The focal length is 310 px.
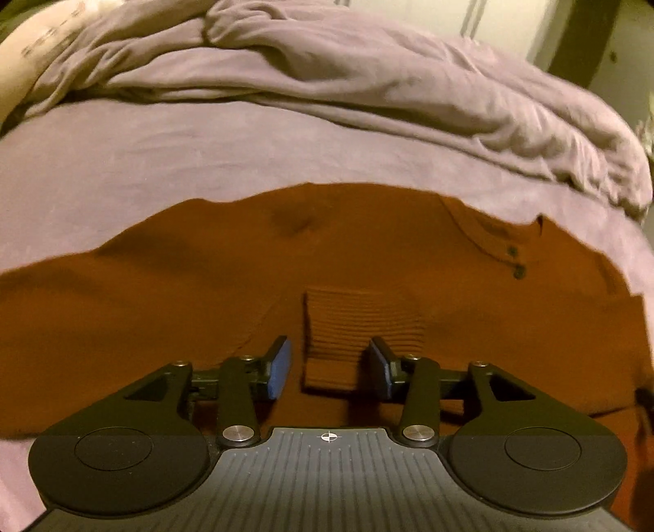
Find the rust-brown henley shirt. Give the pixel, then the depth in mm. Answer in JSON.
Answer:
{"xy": [204, 294], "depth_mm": 173}

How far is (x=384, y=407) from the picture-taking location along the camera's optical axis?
5.77 inches

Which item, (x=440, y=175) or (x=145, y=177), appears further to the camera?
(x=440, y=175)

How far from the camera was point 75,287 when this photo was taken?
0.15 metres

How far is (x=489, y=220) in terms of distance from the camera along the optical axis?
26.4 cm

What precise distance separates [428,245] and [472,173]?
20.4 cm

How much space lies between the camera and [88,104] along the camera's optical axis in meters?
0.35

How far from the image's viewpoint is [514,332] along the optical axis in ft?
0.64

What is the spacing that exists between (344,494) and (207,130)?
0.38m

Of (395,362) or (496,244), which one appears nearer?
(395,362)

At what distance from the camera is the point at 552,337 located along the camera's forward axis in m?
0.20

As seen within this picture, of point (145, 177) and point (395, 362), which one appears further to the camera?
point (145, 177)

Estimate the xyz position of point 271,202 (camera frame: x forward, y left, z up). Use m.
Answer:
(0.240, 0.045, 0.054)

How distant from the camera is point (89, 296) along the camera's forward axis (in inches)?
6.07

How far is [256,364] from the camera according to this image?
0.10 m

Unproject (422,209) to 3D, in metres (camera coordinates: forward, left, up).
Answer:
(0.244, -0.079, 0.050)

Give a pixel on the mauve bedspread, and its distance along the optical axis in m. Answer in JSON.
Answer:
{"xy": [163, 155], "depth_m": 0.279}

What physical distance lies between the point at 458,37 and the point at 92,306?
1.31 m

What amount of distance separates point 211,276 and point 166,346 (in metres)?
0.05
